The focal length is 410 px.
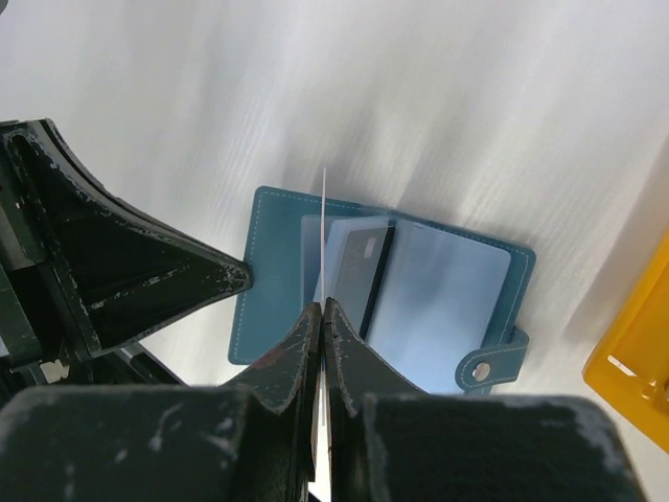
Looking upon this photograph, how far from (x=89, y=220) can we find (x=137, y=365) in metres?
0.228

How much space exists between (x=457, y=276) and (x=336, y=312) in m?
0.119

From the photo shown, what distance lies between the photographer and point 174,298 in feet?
0.663

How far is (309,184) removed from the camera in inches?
10.33

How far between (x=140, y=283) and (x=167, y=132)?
6.61 inches

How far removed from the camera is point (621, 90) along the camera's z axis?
184 millimetres

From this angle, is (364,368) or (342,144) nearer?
(364,368)

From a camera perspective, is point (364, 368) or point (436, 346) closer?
point (364, 368)

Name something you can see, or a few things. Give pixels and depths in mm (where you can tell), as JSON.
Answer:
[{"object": "open holder", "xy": [439, 303], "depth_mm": 233}, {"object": "dark card", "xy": [361, 267]}]

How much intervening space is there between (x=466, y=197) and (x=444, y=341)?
0.082 metres

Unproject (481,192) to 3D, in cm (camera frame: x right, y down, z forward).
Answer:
(7.8, -3.3, 21.6)

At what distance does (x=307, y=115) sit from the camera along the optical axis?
0.257m

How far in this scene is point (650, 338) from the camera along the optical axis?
0.159 m

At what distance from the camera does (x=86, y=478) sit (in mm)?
29

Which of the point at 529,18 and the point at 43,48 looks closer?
the point at 529,18

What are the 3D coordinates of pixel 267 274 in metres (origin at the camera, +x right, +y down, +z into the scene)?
(-0.037, 0.011, 0.226)

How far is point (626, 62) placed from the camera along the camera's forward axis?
0.182 m

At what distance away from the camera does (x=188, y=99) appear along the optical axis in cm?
30.0
